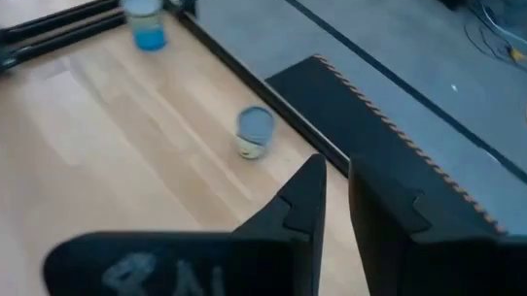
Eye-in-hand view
1. In the direction the gripper is pointing, how far off is the round grey-topped can at x=255, y=120?
~0.391 m
2. Identify whether the round grey-topped can at x=255, y=120 is left or right of the gripper in the image.
Left
